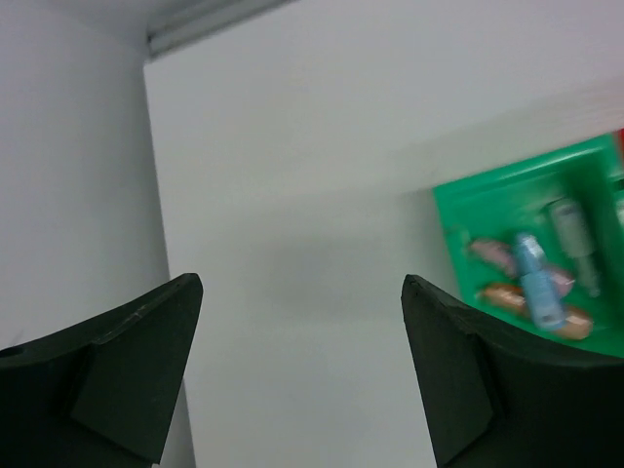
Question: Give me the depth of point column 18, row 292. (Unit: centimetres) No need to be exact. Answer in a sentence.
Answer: Seen from the camera, point column 18, row 292 lies at a depth of 42 centimetres.

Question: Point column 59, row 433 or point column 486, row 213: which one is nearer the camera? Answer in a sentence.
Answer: Looking at point column 59, row 433 and point column 486, row 213, what sits nearer the lens is point column 59, row 433.

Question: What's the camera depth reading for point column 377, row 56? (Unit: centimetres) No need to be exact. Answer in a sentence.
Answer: The camera's distance to point column 377, row 56 comes out to 38 centimetres.

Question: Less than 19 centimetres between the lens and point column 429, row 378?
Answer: Yep

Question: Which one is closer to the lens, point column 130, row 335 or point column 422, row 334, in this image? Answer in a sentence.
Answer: For point column 130, row 335 versus point column 422, row 334, closer to the camera is point column 130, row 335.

